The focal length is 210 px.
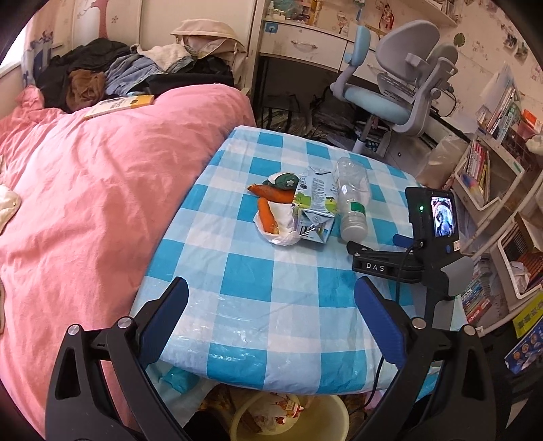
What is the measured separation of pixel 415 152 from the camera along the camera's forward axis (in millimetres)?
834

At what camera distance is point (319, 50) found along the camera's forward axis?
0.748 m

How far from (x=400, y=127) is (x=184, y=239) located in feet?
2.664

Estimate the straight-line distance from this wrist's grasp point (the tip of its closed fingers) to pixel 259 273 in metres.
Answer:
0.111

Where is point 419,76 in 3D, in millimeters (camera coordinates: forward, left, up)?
(482, -553, 537)

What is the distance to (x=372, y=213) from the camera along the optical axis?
35.0 centimetres

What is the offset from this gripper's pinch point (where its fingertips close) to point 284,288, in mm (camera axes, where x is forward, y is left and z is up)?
(100, -17, -43)

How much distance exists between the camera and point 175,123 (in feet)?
1.178

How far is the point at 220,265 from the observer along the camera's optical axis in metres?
0.235

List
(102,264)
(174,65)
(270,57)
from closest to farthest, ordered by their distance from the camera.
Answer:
1. (102,264)
2. (174,65)
3. (270,57)

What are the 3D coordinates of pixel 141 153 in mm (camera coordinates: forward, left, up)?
(282, 210, 110)

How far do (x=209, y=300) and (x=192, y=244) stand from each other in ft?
0.249

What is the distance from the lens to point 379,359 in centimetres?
17.9

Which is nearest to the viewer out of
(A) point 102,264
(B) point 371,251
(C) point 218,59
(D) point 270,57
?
(A) point 102,264

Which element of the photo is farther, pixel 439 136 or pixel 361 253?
pixel 439 136

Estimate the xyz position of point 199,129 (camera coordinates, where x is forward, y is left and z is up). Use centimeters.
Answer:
(39.0, 14.8, 19.0)

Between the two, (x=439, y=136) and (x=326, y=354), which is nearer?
(x=326, y=354)

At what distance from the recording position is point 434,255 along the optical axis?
154 mm

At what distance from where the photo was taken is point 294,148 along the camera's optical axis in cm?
44.6

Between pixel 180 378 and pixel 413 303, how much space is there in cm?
33.4

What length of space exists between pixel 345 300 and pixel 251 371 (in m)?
0.139

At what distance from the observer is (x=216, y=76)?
589mm

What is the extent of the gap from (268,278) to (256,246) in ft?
0.154

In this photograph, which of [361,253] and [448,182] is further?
[448,182]

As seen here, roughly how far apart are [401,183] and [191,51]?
90.0cm

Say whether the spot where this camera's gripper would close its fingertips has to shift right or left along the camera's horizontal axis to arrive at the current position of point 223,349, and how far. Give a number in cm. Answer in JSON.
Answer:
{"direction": "left", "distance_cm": 4.5}

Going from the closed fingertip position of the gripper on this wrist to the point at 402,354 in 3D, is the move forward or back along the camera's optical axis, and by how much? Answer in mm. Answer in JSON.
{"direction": "back", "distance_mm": 75}
